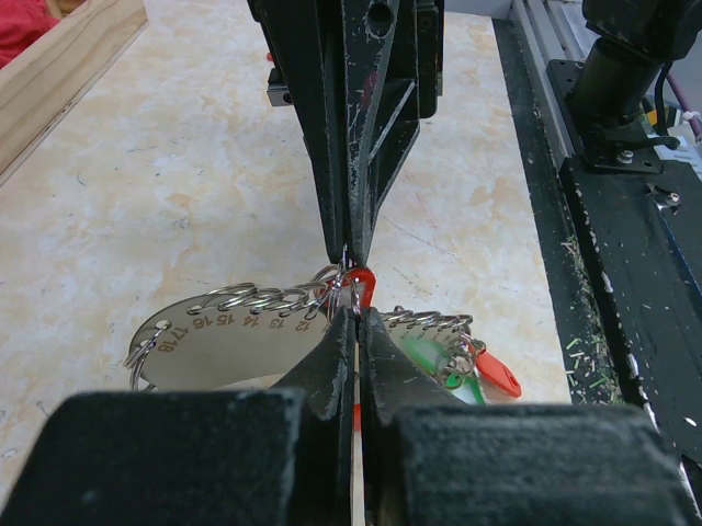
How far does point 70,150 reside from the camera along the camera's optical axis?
1.167 ft

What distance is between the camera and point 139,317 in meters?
0.26

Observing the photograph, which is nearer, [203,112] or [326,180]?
[326,180]

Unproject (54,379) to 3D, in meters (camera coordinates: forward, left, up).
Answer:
(0.234, 0.167, -0.064)

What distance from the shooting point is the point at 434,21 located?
15.8 cm

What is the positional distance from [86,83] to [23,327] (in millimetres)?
273

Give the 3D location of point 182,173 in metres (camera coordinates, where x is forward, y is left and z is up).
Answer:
(0.347, 0.141, 0.073)

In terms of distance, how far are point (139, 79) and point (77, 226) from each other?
0.677 feet

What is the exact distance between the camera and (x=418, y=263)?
302 mm

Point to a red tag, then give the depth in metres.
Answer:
[363,287], 0.154 metres

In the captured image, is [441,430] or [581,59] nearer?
[441,430]

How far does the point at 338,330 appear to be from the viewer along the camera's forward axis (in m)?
0.12

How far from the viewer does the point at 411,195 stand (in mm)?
346

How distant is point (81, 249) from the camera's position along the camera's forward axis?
11.49 inches

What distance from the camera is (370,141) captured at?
0.470 ft

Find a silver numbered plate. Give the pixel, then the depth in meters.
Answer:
(219, 342), 0.160 meters

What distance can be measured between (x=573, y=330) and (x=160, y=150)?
35.4 centimetres

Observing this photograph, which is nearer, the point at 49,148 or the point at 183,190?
the point at 183,190

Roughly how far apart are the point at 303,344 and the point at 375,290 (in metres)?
0.13
